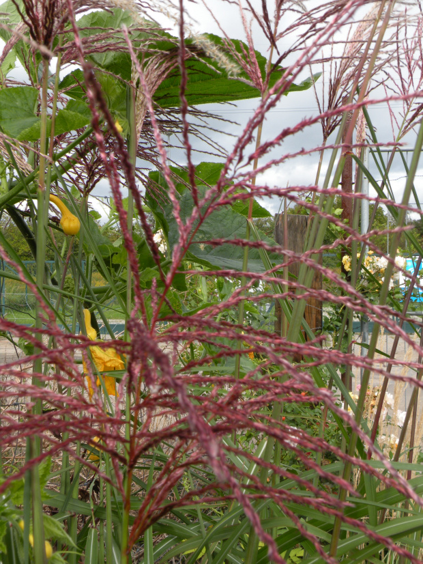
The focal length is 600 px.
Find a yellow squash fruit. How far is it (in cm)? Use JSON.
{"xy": [101, 359], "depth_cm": 76.8}
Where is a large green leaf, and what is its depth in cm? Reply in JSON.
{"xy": [198, 67], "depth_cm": 79.3}
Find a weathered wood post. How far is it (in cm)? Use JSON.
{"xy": [294, 268], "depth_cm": 197.2}
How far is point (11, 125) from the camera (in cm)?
68.3
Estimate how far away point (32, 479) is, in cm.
49.3
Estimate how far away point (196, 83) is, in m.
0.823
